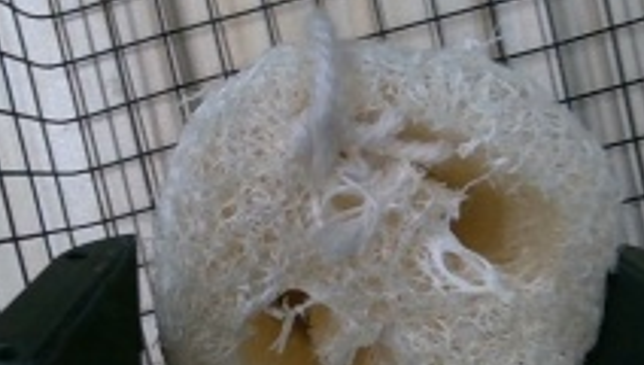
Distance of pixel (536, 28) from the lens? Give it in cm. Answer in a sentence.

That's 16.0 cm.

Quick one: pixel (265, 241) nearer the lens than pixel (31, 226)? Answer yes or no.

Yes

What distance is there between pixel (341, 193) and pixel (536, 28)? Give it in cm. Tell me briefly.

Close to 11.1 cm.

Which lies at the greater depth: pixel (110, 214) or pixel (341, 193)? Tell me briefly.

Pixel (110, 214).

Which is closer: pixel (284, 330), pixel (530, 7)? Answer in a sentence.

Pixel (284, 330) is the nearer one.

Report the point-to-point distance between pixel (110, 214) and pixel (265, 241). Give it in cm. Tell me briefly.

Best guess: 11.0 cm.

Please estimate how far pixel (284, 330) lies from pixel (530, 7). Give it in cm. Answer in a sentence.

That's roughly 11.8 cm.

